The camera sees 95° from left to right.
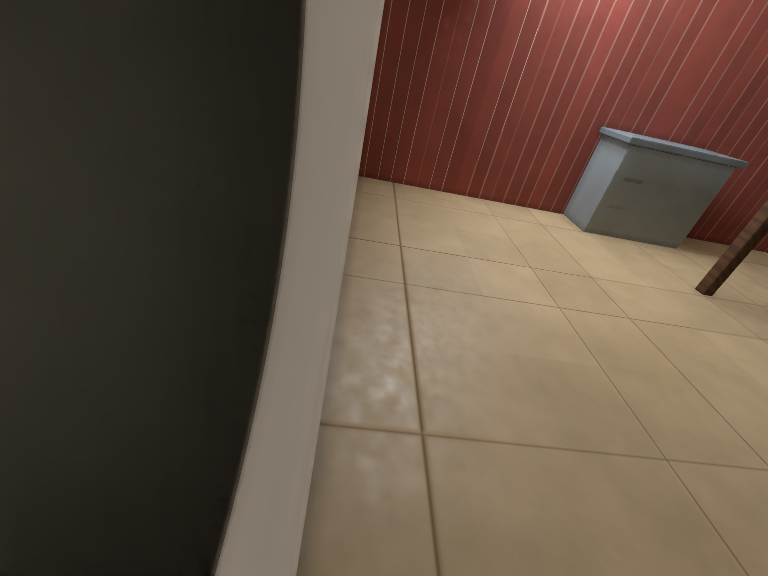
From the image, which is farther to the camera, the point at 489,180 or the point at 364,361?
the point at 489,180

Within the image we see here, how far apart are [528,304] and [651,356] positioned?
0.448 meters

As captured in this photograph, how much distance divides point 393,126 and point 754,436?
2.124 m

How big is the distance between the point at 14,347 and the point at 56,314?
0.048 ft

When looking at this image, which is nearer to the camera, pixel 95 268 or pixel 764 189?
pixel 95 268

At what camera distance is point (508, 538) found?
2.210 feet

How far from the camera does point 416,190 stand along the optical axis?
235.5 cm

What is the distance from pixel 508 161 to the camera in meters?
2.337

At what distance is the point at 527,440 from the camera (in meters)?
0.868

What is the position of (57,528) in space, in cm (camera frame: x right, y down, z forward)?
(-11.2, 8.2, 12.1)

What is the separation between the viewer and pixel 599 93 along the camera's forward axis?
212.2 centimetres

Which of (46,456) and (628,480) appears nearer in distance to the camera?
(46,456)

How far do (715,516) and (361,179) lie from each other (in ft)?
7.074

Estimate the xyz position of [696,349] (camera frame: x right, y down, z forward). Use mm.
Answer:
(1211, 238, 1369)

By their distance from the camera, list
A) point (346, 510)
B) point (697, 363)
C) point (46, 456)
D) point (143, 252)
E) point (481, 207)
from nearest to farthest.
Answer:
point (46, 456) < point (143, 252) < point (346, 510) < point (697, 363) < point (481, 207)

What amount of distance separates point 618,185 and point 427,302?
1.660 meters

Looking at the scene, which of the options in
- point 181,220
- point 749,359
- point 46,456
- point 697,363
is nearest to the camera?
point 46,456

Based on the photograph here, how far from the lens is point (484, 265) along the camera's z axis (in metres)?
1.621

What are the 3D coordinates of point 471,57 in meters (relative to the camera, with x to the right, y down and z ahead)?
(0.498, -1.313, 2.011)

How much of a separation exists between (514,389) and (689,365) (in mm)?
775

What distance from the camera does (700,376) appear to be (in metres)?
1.227

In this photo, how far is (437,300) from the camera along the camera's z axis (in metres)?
1.306

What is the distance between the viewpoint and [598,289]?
164.1 centimetres
